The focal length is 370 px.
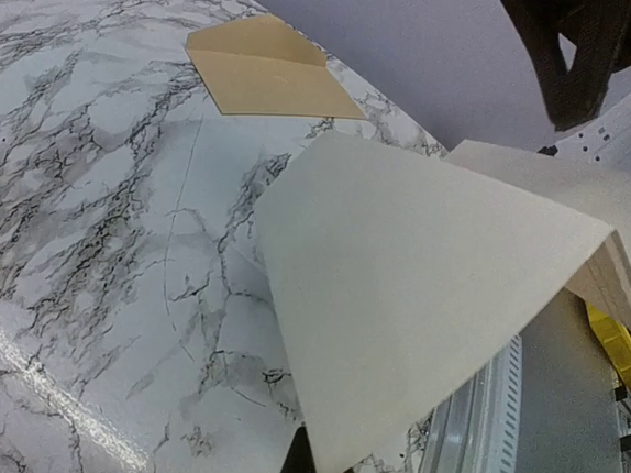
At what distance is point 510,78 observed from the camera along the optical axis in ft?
1.699

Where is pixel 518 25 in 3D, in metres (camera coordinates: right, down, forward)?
(0.073, -0.077, 0.107)

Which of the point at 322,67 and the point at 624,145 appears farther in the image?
the point at 322,67

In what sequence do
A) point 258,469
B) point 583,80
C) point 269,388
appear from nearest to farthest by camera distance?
point 583,80, point 258,469, point 269,388

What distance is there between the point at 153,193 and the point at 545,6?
0.244 metres

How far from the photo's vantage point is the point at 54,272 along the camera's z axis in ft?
0.558

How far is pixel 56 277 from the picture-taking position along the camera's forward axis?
170mm

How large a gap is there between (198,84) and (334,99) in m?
0.187

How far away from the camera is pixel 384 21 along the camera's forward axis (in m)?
0.531

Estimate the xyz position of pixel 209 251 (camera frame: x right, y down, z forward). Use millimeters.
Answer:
(-69, 9, 236)

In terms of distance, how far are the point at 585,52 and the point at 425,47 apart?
1.746 ft

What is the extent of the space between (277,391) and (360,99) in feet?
1.354

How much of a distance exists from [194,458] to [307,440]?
4.62 inches

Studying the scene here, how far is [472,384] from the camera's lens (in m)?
0.302

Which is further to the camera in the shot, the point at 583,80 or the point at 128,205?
the point at 128,205

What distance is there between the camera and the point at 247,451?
6.91 inches

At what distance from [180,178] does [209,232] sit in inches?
1.90

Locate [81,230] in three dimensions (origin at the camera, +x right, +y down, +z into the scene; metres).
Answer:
(-0.140, -0.005, 0.193)

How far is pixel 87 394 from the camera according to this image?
0.148 m

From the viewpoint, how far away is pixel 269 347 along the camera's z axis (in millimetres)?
221

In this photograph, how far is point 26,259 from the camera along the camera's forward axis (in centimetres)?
16.4

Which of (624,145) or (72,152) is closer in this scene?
(72,152)

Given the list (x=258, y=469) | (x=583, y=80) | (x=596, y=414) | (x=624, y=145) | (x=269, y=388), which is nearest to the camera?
(x=583, y=80)
